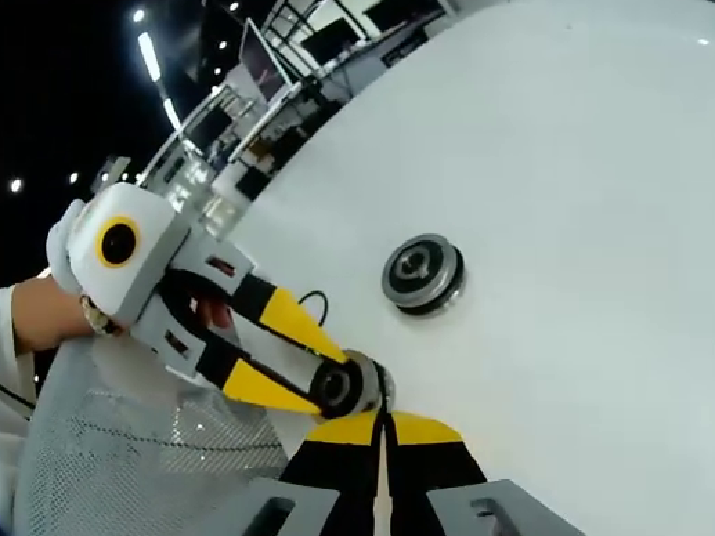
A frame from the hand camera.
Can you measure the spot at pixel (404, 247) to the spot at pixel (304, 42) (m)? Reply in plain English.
As the crow flies, the spot at pixel (404, 247) to the spot at pixel (304, 42) is 2.659 m.

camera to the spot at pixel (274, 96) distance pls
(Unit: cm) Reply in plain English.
The range from the camera to the spot at pixel (274, 96) is 73.5 cm.

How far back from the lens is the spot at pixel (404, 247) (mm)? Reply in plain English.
The spot at pixel (404, 247) sits 157 mm from the camera.

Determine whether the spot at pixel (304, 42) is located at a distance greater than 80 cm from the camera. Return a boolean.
true

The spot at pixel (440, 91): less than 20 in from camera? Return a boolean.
true

